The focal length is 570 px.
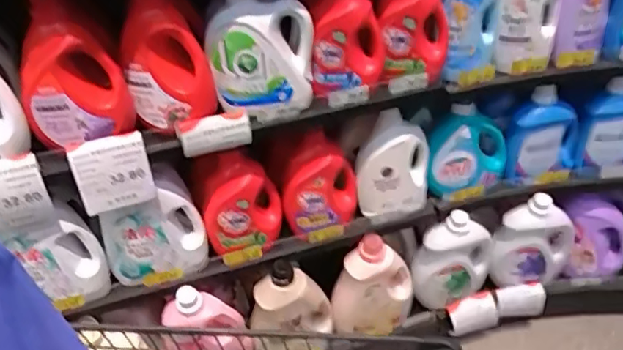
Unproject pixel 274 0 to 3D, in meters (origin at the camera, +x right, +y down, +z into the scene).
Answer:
(-0.069, -0.324, 1.054)

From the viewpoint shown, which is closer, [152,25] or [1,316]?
[1,316]

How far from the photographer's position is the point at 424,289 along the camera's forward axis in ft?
5.415

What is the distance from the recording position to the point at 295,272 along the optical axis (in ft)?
4.768

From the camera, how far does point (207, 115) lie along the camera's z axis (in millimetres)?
1204

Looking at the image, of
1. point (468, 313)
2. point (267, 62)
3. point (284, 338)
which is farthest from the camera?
point (468, 313)

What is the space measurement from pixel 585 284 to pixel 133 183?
137.9cm

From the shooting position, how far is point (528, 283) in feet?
5.658

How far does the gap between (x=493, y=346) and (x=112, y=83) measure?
1.354 meters

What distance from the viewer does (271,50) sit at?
113.1 centimetres

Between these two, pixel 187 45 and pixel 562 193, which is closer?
pixel 187 45

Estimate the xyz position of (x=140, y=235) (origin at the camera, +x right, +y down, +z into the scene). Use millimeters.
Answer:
(-378, 134, 1257)

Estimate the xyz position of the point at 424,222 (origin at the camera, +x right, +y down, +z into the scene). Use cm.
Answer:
(31.0, 13.0, 156.4)

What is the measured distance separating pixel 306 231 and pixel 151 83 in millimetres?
557

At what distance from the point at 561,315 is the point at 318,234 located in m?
0.898

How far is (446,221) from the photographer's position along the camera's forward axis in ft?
5.010

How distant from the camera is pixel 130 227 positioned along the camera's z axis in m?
1.246

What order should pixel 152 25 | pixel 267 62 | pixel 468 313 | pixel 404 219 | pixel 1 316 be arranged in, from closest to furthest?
pixel 1 316
pixel 152 25
pixel 267 62
pixel 404 219
pixel 468 313

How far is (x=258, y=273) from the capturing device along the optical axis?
164.7 cm

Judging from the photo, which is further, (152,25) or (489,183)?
(489,183)

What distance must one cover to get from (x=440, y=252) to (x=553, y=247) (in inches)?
14.42

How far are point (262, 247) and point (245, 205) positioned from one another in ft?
0.438

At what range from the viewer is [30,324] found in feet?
1.086
